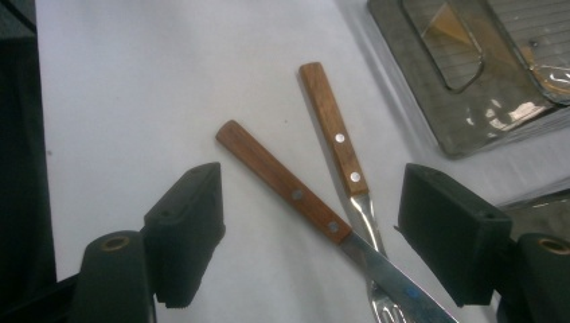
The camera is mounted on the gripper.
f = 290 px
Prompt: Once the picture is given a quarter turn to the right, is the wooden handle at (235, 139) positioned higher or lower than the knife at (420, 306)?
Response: higher

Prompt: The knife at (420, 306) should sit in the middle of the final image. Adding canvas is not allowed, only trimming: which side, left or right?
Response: left

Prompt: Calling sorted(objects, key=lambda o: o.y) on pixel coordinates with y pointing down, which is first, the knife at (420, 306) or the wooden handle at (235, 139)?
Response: the wooden handle

